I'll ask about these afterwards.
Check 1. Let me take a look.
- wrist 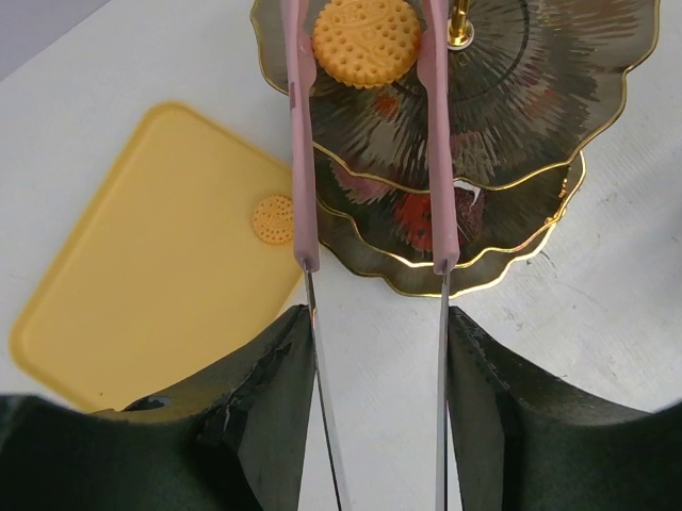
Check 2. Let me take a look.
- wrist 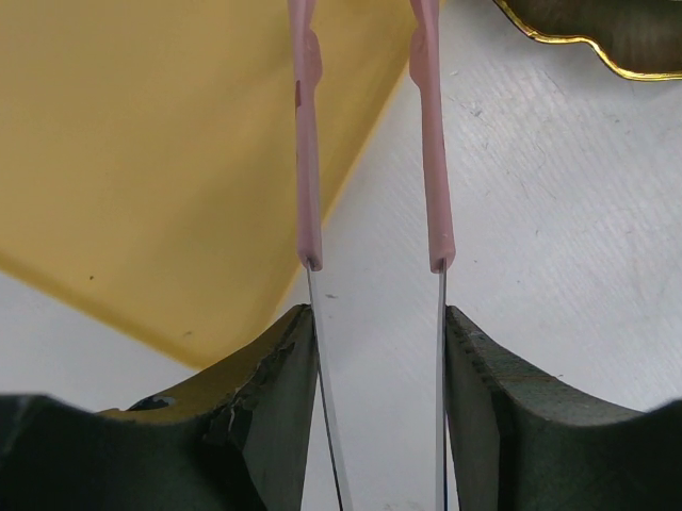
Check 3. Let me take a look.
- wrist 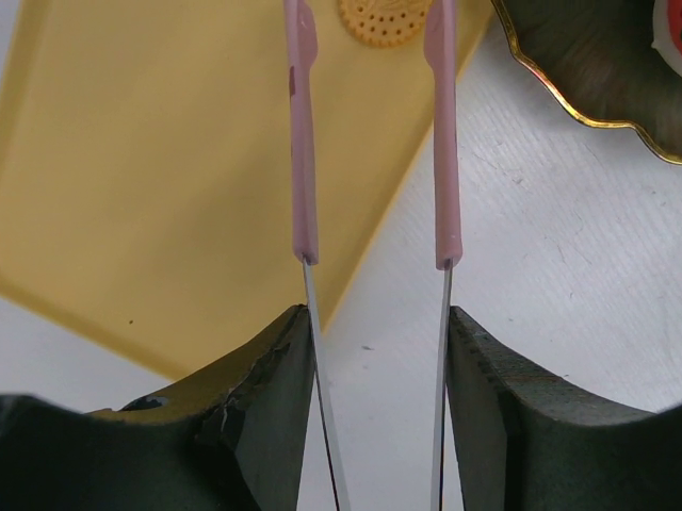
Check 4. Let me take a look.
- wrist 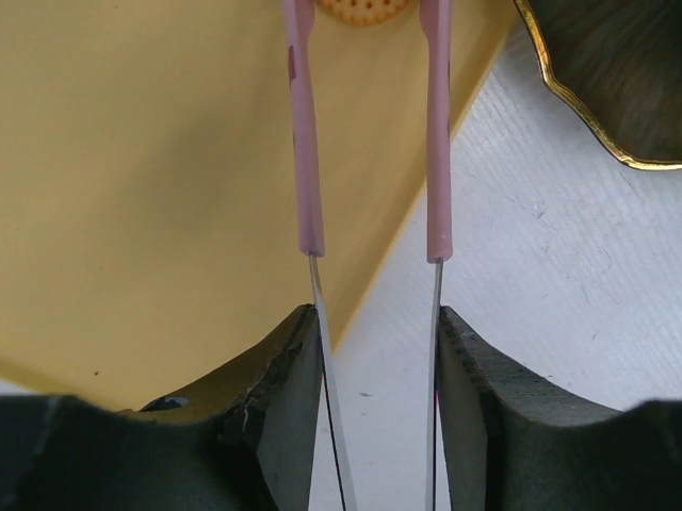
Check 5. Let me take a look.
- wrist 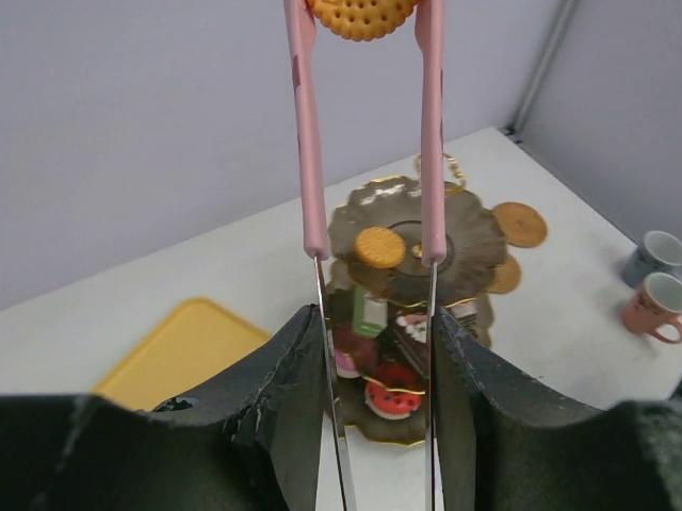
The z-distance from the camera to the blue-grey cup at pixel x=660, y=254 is 66.8 cm.
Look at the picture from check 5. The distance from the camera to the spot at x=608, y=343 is 67.1 cm.
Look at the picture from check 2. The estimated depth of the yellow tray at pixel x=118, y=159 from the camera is 28.7 cm.
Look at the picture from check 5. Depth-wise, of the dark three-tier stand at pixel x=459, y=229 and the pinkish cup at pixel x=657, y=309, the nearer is the dark three-tier stand.
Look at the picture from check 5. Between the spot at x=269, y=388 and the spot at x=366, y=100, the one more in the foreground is the spot at x=269, y=388.
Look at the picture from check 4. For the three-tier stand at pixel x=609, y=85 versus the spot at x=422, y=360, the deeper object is the spot at x=422, y=360.
